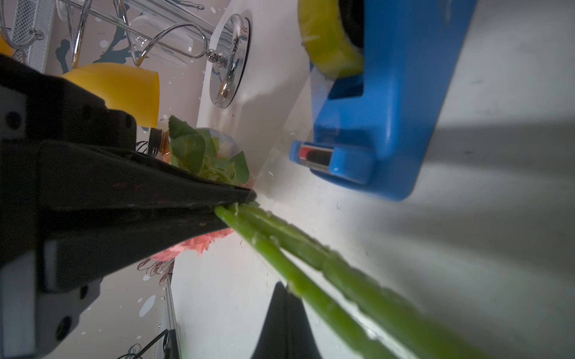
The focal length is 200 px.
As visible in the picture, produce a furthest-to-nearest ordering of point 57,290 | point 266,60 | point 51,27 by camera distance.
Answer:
1. point 51,27
2. point 266,60
3. point 57,290

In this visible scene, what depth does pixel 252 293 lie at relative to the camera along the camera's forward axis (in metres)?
0.208

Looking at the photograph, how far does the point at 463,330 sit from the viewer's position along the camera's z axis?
7.6 cm

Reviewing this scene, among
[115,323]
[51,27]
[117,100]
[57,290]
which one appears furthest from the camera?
[115,323]

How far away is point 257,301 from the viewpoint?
19.8 cm

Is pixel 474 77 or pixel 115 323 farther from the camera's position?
pixel 115 323

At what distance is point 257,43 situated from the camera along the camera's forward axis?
0.930 ft

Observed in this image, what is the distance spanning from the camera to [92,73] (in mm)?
269

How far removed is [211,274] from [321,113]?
303mm

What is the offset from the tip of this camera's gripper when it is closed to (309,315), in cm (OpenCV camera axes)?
(1.6, 3.9, 4.5)

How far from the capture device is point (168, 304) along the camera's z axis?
1.876 ft

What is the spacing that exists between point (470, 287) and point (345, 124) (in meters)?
0.078

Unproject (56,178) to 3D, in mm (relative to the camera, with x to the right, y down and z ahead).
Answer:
(-78, 0, 68)

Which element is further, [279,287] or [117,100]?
[117,100]

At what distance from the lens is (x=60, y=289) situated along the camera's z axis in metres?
0.070

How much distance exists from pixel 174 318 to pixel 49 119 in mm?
553

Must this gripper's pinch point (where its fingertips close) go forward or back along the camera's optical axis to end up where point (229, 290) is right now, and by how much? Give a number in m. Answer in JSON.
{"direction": "forward", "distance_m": 0.160}

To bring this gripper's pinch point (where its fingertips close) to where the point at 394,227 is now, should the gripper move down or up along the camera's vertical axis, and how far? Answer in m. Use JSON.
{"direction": "up", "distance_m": 0.027}

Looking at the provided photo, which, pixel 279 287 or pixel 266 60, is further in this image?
pixel 266 60

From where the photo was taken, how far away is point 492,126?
7.5 cm

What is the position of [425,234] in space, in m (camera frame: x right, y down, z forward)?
(0.062, 0.024, 0.089)

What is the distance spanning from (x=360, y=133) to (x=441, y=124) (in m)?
0.036

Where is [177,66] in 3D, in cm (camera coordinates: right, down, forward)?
(-33.1, -31.3, 61.2)

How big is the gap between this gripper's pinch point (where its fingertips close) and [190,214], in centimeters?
5.7

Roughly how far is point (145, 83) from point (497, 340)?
1.306 ft

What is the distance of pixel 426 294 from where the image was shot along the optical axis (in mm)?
87

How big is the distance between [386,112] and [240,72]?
0.959 ft
